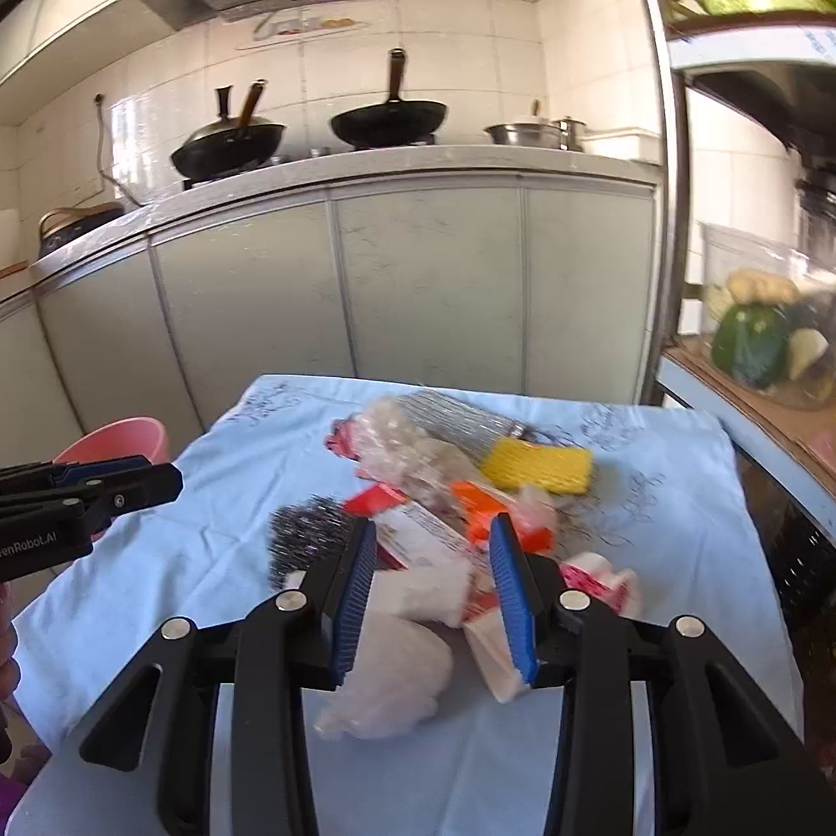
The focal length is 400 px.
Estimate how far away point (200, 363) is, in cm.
75.7
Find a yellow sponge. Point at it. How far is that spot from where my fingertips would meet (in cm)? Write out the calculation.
Where the fingertips would meet: pixel (434, 534), depth ~ 12.9 cm
Yellow sponge: pixel (537, 468), depth ~ 26.9 cm
Forward = object depth - fingertip depth = 26.9 - 12.9 = 14.0 cm
Right of the fingertips ~ 7.3 cm
Down from the fingertips ~ -0.6 cm
Straight-line distance = sqrt(forward**2 + right**2 + down**2) = sqrt(14.0**2 + 7.3**2 + (-0.6)**2) = 15.8 cm
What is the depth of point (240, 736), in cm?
4.0
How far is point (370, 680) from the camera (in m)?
0.14
